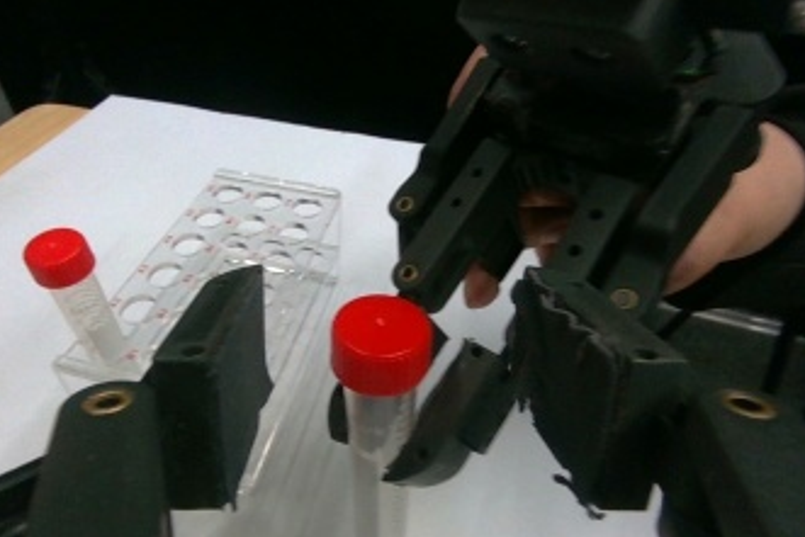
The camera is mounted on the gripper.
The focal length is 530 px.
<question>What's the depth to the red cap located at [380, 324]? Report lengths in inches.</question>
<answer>~4.3 in.</answer>
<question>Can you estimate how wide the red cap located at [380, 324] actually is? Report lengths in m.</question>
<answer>~0.020 m.</answer>
